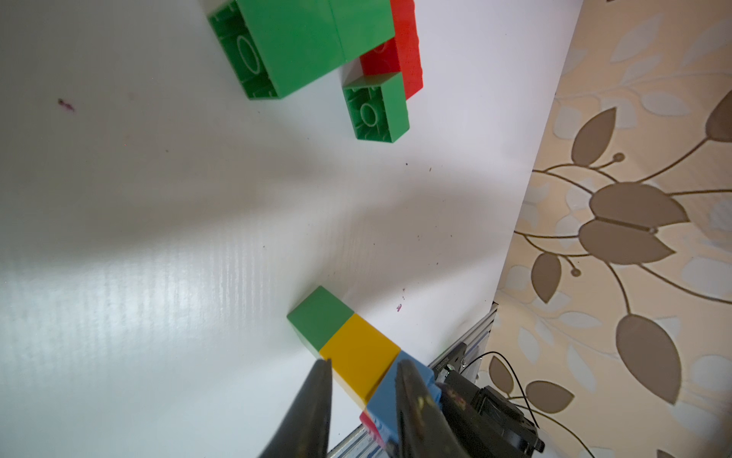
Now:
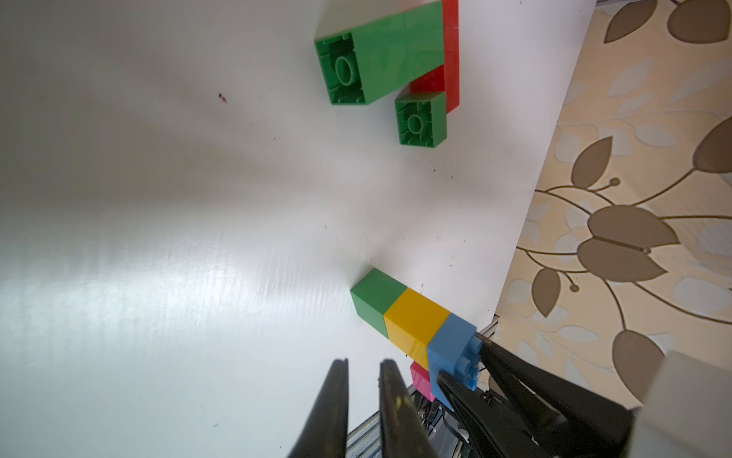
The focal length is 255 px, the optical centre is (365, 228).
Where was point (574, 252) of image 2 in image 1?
[575, 235]
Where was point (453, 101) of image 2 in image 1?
[413, 83]
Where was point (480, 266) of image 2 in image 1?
[473, 258]
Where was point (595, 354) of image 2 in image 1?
[598, 340]
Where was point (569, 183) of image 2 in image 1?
[569, 161]
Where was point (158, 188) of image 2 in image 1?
out of view
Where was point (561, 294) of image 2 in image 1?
[562, 279]
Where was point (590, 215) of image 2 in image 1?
[592, 195]
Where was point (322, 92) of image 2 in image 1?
[234, 84]
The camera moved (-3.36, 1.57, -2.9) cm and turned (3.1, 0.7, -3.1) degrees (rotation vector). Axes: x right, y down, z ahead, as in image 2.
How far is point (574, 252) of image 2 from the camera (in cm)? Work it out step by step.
Match in image 1: (575, 235)
Lens distortion: small
With the camera's turn undone = (575, 235) rotated by (-3.1, -0.7, 3.1) degrees = (570, 260)
Shift in y = 260 - 252 = 8 px, too small to triangulate
Depth ~ 57.6 cm
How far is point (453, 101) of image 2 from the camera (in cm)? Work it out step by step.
Match in image 1: (413, 83)
Lens distortion: small, but non-square pixels can throw off triangulation
Depth ~ 18.8 cm
